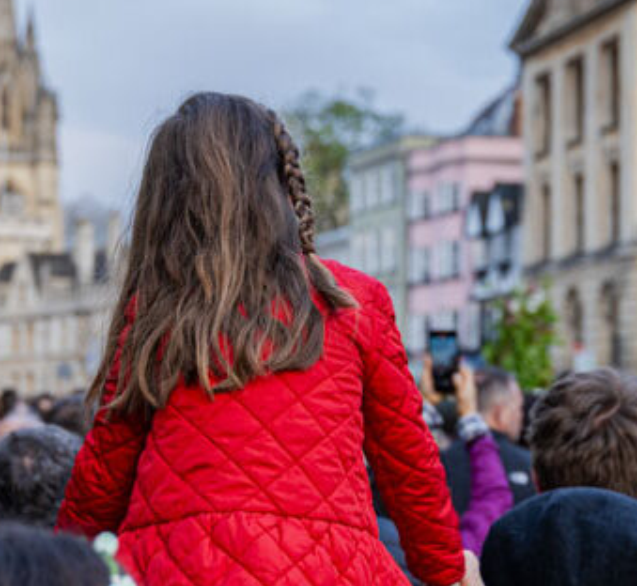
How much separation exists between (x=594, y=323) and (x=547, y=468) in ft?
175

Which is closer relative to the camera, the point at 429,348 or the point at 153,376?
the point at 153,376

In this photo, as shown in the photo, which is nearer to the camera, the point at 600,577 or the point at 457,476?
the point at 600,577

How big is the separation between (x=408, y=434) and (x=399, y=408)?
6 cm

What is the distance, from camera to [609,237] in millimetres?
59795

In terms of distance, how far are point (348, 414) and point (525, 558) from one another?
0.93m

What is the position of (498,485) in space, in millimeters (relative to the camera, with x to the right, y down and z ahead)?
(701, 749, 7947)

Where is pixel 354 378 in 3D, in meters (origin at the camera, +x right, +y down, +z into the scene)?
(0.08, 0.19, 4.49)

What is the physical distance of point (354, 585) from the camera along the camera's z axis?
4254mm

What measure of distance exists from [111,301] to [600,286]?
54.4 m

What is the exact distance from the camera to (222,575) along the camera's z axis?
164 inches

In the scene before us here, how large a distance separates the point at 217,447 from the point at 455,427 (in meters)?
5.45

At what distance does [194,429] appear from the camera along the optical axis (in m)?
4.36

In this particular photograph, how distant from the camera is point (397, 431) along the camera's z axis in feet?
15.0

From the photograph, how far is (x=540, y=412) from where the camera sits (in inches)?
236

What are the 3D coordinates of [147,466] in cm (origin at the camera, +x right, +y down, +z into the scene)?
(-36, 37, 440)

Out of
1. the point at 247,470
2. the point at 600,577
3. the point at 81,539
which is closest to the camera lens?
the point at 81,539

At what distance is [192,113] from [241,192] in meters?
0.22

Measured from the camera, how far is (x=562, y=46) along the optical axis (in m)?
64.3

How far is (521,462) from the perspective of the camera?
9.17 m

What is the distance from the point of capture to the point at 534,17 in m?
66.8

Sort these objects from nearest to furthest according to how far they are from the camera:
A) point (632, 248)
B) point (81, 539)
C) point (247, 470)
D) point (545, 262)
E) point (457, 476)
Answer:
1. point (81, 539)
2. point (247, 470)
3. point (457, 476)
4. point (632, 248)
5. point (545, 262)
